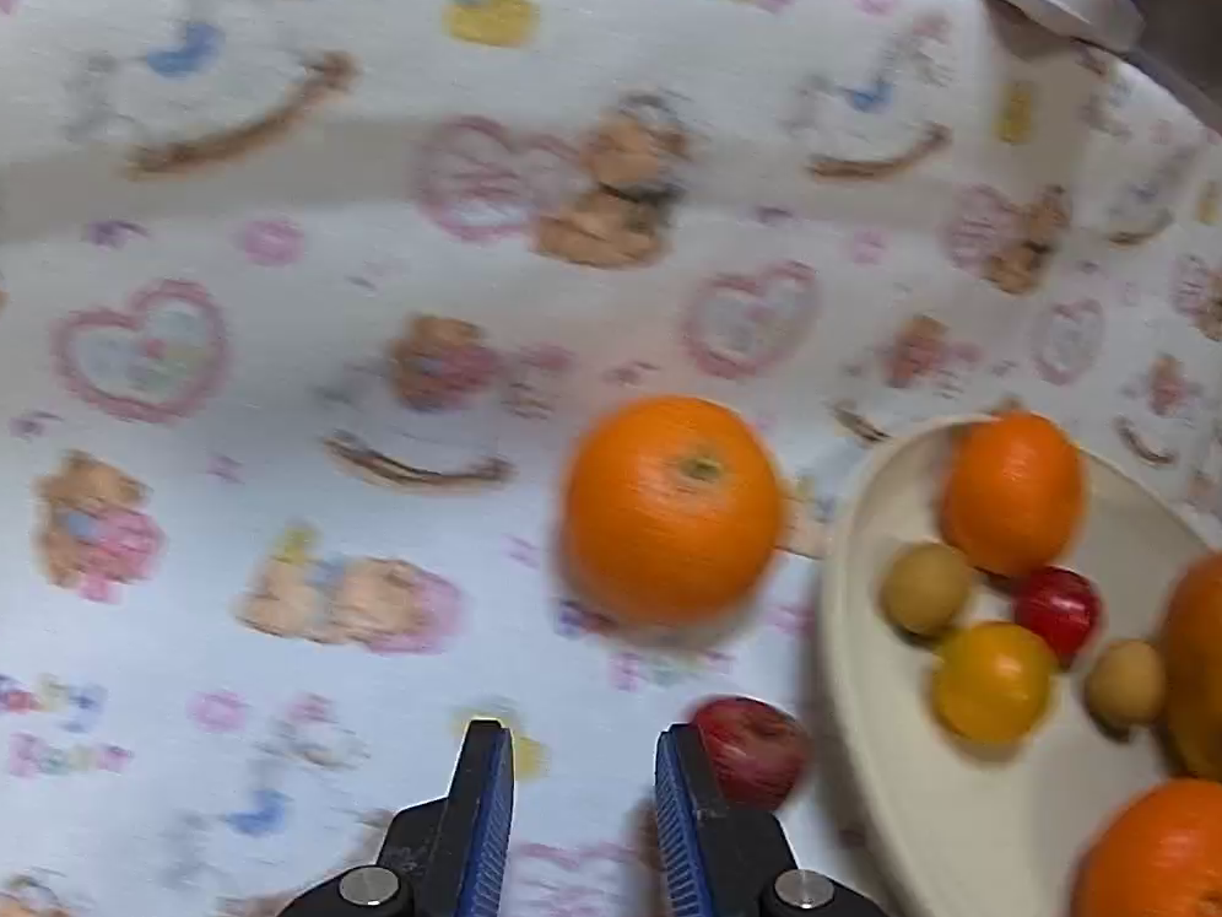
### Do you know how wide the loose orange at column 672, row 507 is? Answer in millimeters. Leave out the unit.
48

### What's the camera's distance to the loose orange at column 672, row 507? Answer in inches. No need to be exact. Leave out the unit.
6

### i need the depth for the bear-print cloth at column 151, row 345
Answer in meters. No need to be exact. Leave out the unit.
0.12

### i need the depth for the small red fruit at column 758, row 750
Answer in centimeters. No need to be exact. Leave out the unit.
13

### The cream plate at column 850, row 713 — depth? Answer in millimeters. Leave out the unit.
131

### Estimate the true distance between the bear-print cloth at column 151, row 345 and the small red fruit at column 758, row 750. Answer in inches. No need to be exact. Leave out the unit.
5

